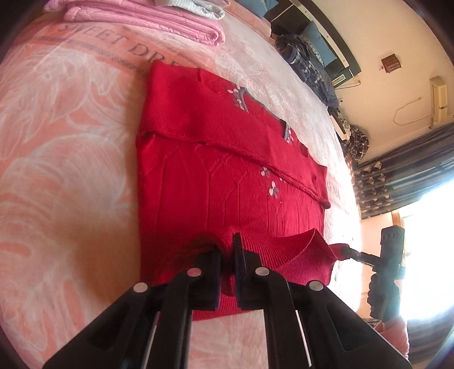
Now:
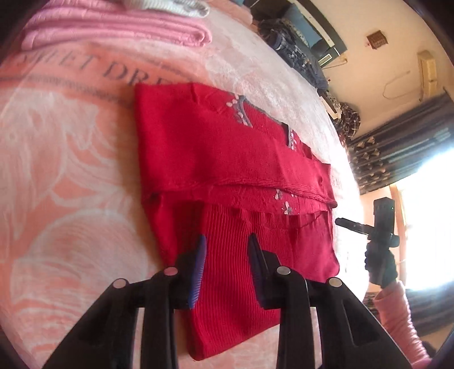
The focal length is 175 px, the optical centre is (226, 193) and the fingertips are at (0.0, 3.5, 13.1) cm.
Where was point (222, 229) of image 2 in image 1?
[202, 179]
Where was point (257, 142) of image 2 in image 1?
[250, 123]
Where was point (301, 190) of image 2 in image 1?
[290, 176]
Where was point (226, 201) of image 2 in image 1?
[210, 159]
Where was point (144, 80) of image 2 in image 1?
[161, 60]
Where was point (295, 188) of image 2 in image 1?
[283, 172]
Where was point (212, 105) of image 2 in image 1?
[214, 88]
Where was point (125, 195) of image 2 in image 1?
[124, 131]
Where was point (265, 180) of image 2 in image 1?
[251, 152]
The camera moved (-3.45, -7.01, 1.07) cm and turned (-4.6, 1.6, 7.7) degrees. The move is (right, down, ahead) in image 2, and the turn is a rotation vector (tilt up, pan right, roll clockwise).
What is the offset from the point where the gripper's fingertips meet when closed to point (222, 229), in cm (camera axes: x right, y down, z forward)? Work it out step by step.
In image 1: (202, 179)
Lens distortion: small
Without the rotation = (202, 179) rotated by (4.6, -1.6, -7.7) degrees = (194, 168)
Disparity in y = 168 - 229 = -61 px
Pixels from centre = 168 - 193 = -25 px
Depth = (focal length · move down - pixels from centre · move ahead) / disparity = (175 · (-7.01) - (-25) · 1.07) / (-61) = (-1226.75 - (-26.75)) / (-61) = -1200 / (-61) = 19.7 cm
Right of the camera ≈ -0.4 cm
Down from the camera ≈ 4.2 cm
From the fingertips = (right, down, depth) - fingertips = (-0.4, 4.2, 19.7) - (0.0, 3.5, 13.1) = (-0.4, 0.7, 6.6) cm
Between the fingers? no
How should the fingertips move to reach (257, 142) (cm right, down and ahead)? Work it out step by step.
In image 1: (250, 123)
Lens distortion: too large to triangulate
Depth by eye ≈ 27.4 cm
Right of the camera ≈ 5.1 cm
Down from the camera ≈ -8.3 cm
From the fingertips = (right, down, depth) - fingertips = (5.1, -8.3, 27.4) - (0.0, 3.5, 13.1) = (5.1, -11.8, 14.3) cm
Between the fingers? no
